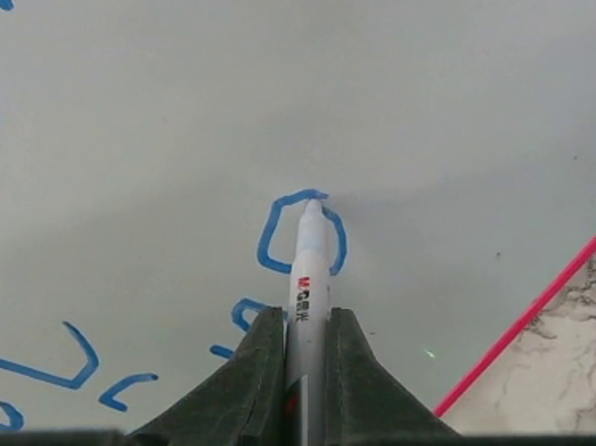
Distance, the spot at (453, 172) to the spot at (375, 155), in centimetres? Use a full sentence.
The actual distance between the spot at (453, 172) and the spot at (375, 155) is close to 2.9 centimetres.

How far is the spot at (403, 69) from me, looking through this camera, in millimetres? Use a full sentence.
Seen from the camera, the spot at (403, 69) lies at a depth of 178 millimetres.

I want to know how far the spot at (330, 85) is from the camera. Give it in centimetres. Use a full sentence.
The camera is separated from the spot at (330, 85) by 17.3 centimetres.

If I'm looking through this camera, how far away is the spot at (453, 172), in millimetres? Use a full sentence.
From the viewpoint of this photo, the spot at (453, 172) is 199 millimetres away.

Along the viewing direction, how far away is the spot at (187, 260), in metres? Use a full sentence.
Along the camera's viewing axis, the spot at (187, 260) is 0.185 metres out.

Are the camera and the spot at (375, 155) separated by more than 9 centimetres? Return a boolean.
True

